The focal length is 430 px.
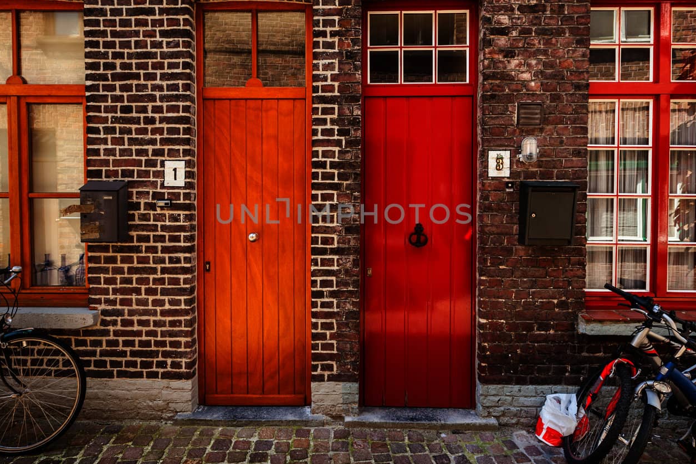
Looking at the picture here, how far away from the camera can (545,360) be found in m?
3.61

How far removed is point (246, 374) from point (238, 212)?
1403 millimetres

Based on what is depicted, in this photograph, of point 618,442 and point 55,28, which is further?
point 55,28

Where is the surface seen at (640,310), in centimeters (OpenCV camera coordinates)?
(199, 53, 301)

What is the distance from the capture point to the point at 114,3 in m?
3.39

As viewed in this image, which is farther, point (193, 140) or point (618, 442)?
point (193, 140)

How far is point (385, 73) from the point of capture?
3.63 metres

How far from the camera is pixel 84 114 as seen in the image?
3.67 meters

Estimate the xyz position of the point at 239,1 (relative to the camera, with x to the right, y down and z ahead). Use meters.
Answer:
(-0.91, -1.94, 3.54)

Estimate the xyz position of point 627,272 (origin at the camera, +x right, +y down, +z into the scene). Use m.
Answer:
(2.40, 0.34, 3.79)

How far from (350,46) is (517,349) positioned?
9.23 ft

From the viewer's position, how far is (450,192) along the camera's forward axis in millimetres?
3663

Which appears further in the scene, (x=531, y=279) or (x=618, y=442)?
(x=531, y=279)

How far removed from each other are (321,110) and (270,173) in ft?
2.25

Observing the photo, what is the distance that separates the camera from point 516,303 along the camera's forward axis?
141 inches

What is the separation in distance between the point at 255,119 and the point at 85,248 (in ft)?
6.19

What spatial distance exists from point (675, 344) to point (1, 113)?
18.1 feet

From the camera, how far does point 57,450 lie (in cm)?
320

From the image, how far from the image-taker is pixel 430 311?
147 inches

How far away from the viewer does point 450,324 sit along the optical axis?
3765 millimetres

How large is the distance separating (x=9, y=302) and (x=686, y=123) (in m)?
6.00
